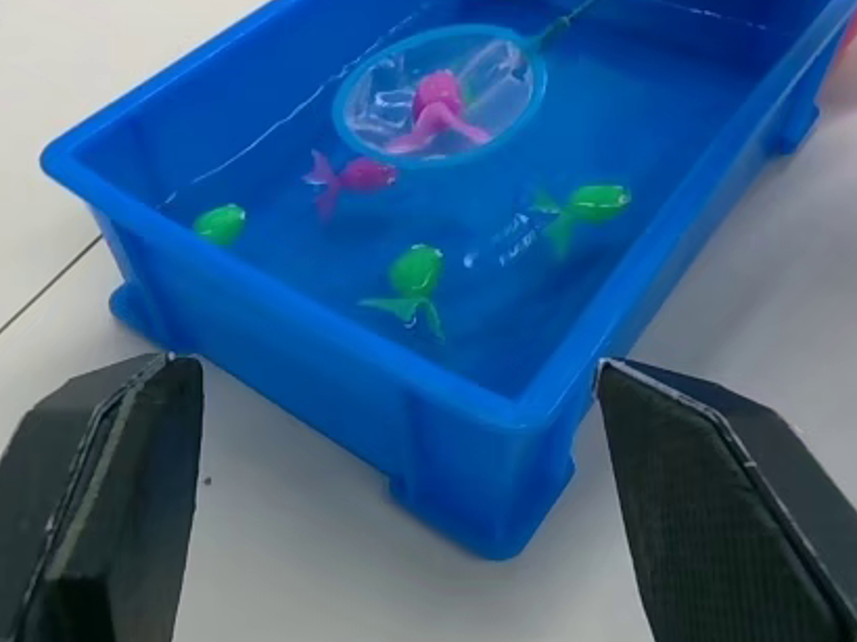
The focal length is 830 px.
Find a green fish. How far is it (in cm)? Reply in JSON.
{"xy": [417, 272], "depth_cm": 26.4}
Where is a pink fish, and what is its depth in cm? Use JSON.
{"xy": [366, 174], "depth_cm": 29.3}
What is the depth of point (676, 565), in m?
0.078
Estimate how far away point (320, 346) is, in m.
0.190
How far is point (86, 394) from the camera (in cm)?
7.6
